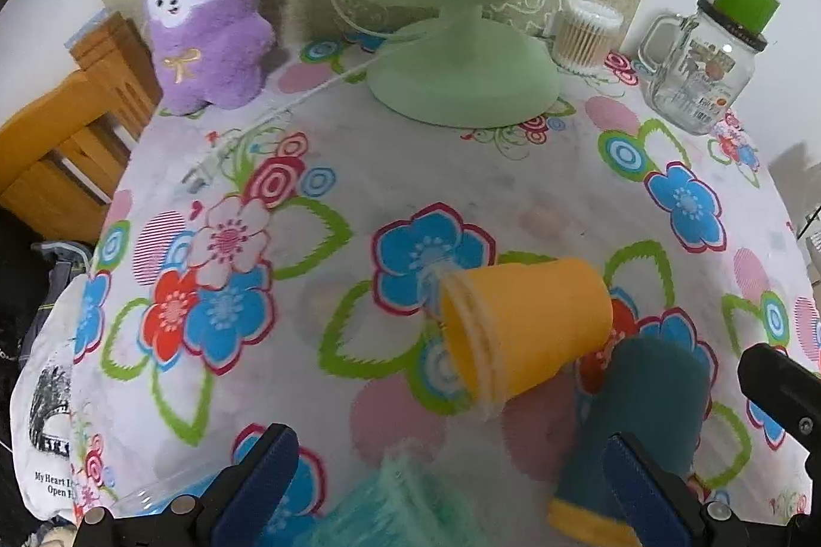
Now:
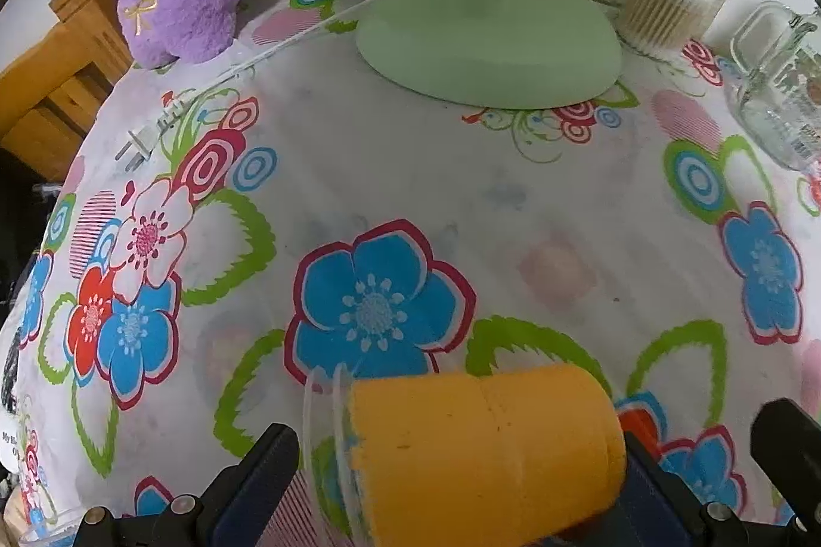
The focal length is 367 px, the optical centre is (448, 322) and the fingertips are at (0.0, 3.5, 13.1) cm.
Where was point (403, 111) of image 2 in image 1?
[420, 135]
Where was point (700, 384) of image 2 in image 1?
[654, 281]
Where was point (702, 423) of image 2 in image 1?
[662, 306]
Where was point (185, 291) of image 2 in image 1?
[276, 270]
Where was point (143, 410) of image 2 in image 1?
[244, 368]
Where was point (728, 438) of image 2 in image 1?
[686, 316]
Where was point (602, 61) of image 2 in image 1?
[548, 83]
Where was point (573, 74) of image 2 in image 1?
[530, 95]
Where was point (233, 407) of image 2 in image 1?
[335, 341]
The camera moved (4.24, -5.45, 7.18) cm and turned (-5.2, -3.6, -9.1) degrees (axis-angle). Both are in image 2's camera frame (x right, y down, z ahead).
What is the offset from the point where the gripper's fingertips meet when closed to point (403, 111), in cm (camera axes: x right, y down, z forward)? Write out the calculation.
In image 1: (420, 135)
Lens distortion: too large to triangulate
Estimated depth ≈ 16.7 cm
Right of the camera ≈ -2.3 cm
Down from the camera ≈ -11.0 cm
Offset = (right, down, depth) − fingertips = (-2.3, -11.0, 16.7) − (0.0, 3.5, 13.1) = (-2.3, -14.5, 3.6) cm
Between the fingers? no
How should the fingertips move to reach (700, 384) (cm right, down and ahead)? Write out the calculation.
In image 1: (654, 281)
Lens distortion: too large to triangulate
Estimated depth ≈ 14.2 cm
Right of the camera ≈ 12.0 cm
Down from the camera ≈ 3.0 cm
Offset = (right, down, depth) − fingertips = (12.0, 3.0, 14.2) − (0.0, 3.5, 13.1) = (12.0, -0.5, 1.1) cm
Between the fingers? no
